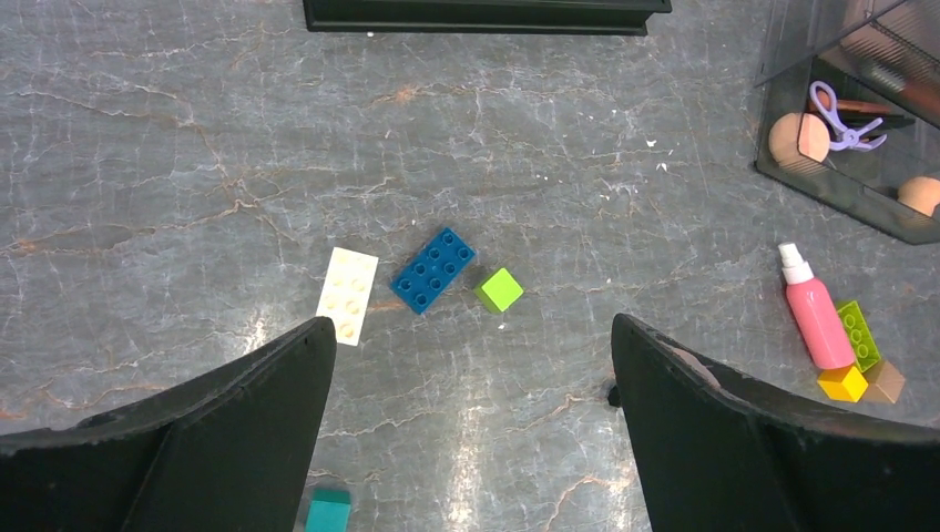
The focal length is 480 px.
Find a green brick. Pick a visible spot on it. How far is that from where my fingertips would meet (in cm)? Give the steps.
Where the fingertips would meet: at (470, 327), depth ≈ 14.9 cm
Green brick: at (498, 290), depth ≈ 35.6 cm
Ahead = object depth − fingertip depth = 35.6 − 14.9 = 20.7 cm
Right of the fingertips ≈ 1.8 cm
Down from the fingertips ≈ -0.1 cm
Straight-line distance = √(ahead² + right² + down²) = √(20.7² + 1.8² + (-0.1)²) = 20.8 cm
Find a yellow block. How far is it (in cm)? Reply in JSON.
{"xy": [844, 382], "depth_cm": 44.5}
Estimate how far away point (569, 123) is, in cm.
42.3
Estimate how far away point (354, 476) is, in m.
0.332
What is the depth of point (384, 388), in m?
0.346
